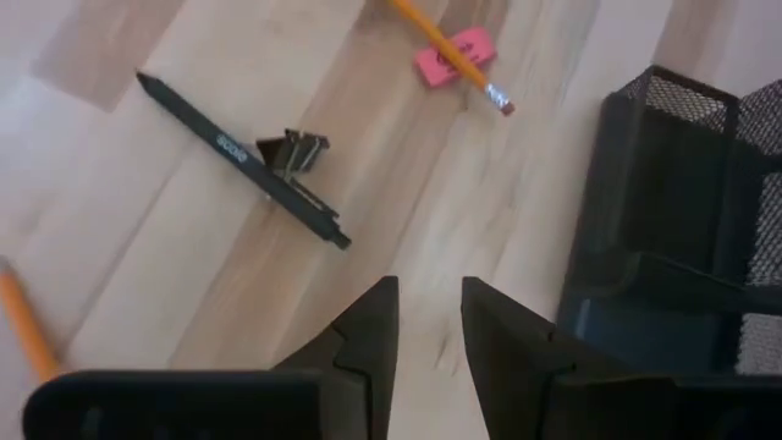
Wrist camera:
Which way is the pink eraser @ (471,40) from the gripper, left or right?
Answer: right
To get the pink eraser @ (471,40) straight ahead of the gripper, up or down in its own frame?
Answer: up
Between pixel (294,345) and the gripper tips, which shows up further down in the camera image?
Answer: pixel (294,345)
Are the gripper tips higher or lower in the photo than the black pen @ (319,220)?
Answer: lower
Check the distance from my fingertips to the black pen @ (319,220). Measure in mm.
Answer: 86 millimeters
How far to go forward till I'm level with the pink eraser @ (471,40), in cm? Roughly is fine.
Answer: 16 centimeters
